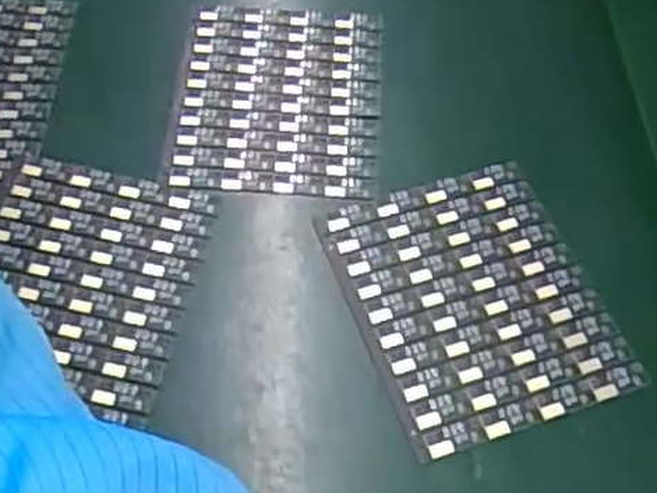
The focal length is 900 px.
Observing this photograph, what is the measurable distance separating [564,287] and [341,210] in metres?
0.09

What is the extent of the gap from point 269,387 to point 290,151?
0.334ft

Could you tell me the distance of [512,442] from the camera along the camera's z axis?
0.30 metres

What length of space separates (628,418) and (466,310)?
0.06 m

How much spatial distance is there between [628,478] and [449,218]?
0.11 m

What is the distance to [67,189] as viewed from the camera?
0.35 meters

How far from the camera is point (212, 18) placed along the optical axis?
0.40m

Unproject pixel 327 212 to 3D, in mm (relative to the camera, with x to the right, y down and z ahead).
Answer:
(-1, -13, 347)

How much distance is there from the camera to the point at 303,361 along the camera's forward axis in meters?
0.31

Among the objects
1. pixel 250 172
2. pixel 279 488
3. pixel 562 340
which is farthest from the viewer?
pixel 250 172

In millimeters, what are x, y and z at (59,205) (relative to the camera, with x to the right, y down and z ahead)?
(-104, -16, 343)

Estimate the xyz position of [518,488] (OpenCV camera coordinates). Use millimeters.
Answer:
(60, 76, 292)

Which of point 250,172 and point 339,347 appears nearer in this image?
point 339,347

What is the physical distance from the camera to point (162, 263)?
33.0cm

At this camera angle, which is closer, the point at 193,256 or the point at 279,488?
the point at 279,488

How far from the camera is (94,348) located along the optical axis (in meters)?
0.31

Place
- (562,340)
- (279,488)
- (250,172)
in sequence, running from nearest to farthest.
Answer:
1. (279,488)
2. (562,340)
3. (250,172)

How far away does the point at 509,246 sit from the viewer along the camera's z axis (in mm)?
341

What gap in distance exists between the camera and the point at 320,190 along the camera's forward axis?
0.35 metres

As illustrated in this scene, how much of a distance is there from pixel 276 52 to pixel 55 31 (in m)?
0.10

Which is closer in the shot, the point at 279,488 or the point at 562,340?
the point at 279,488

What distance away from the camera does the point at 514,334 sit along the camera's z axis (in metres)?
0.32
